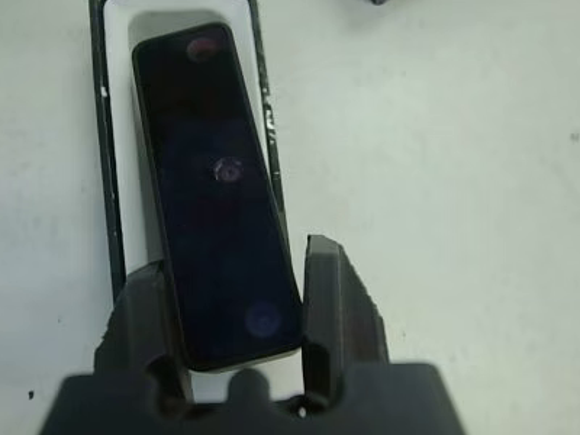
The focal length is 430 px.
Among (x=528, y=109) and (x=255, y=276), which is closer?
(x=255, y=276)

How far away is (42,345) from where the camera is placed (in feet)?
0.415

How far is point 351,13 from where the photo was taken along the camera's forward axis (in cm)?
17.1

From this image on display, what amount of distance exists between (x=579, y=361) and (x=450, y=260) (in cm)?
5.7

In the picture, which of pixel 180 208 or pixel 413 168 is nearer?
pixel 180 208

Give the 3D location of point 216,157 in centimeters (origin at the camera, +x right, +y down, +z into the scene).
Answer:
(-1.9, -1.5, 11.2)

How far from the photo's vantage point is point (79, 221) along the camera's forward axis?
13.8 centimetres

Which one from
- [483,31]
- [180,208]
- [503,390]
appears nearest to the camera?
[180,208]

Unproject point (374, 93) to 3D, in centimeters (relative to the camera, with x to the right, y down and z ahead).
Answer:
(3.0, -4.4, 16.4)

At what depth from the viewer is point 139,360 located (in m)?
0.074

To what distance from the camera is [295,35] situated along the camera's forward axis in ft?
0.541

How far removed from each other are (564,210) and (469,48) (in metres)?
0.069

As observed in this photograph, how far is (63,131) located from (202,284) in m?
0.084

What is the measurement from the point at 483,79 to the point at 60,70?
0.151 m

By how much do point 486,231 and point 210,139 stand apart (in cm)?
10.2

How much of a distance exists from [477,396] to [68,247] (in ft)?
0.474

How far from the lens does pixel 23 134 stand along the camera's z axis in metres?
0.142

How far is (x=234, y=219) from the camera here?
10.6 centimetres

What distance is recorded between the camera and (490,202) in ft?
0.526

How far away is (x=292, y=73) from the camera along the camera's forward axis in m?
0.161

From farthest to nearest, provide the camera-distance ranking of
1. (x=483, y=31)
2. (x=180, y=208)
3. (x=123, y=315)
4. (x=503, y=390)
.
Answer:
1. (x=483, y=31)
2. (x=503, y=390)
3. (x=180, y=208)
4. (x=123, y=315)

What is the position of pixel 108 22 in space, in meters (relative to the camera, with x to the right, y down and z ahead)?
(-0.054, -0.057, 0.131)

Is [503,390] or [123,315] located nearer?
[123,315]
